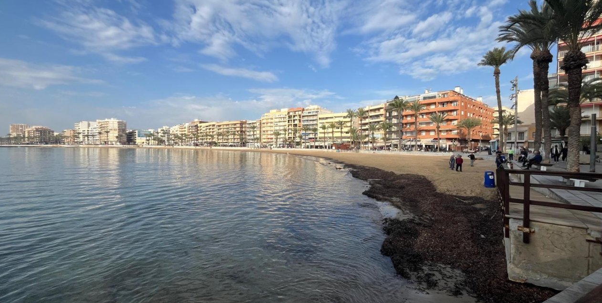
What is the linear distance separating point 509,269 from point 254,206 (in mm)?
11832

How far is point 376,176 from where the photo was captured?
93.7 ft

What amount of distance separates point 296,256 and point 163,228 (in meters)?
6.10

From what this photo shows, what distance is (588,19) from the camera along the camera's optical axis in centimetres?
1303

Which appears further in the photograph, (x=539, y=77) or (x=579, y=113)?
(x=539, y=77)

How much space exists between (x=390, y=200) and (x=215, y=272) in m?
11.9

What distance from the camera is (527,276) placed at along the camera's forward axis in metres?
6.14

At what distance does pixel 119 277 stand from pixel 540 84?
28103 millimetres

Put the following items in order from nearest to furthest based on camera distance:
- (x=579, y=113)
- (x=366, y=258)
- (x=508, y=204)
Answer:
(x=508, y=204), (x=366, y=258), (x=579, y=113)

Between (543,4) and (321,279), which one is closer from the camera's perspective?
(321,279)

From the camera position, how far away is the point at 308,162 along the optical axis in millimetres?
57133

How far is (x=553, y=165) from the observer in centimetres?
1960

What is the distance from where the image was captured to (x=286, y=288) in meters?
6.67

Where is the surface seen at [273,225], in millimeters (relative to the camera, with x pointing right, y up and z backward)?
(-1183, -3117, -11853)

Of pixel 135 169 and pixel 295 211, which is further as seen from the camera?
pixel 135 169

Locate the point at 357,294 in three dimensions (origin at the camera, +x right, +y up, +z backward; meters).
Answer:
(1.31, -3.31, -6.51)

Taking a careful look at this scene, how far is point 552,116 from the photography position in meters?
38.8

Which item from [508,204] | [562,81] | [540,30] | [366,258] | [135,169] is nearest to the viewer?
[508,204]

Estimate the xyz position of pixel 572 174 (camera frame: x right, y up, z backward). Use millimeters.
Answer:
(5308, -453, -5489)

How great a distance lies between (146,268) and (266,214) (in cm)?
658

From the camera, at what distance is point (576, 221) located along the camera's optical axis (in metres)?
6.14

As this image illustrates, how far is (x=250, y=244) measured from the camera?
31.3 feet

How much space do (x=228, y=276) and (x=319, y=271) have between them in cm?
239
